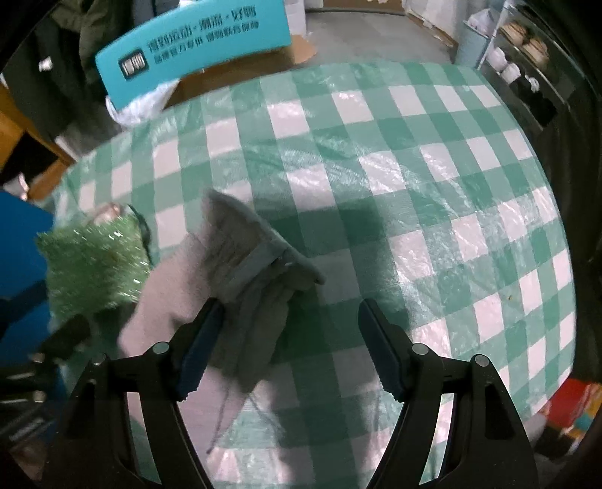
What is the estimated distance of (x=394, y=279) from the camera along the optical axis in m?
0.154

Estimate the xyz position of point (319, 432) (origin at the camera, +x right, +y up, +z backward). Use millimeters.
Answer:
(20, -136, -125)

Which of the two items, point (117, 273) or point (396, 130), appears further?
point (396, 130)

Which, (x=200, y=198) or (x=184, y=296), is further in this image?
(x=200, y=198)

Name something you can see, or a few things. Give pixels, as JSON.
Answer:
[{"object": "green cloth", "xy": [94, 267]}, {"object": "grey sock", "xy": [233, 278]}]

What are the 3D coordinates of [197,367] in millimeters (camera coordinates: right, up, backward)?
(-35, -47, -73)

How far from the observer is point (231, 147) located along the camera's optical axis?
18.4 centimetres

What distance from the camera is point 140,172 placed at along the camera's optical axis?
18.8cm

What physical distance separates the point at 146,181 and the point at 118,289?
0.105m

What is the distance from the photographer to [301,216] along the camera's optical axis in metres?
0.171

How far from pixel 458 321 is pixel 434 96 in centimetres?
21.5

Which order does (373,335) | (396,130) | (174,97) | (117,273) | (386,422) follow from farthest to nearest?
(174,97) > (396,130) > (117,273) > (386,422) > (373,335)

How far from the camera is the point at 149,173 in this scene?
188 mm

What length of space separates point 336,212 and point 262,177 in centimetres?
6.5

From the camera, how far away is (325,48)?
1.682ft

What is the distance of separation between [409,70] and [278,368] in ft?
0.995

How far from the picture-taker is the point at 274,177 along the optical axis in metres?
0.178

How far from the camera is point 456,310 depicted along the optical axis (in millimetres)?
139
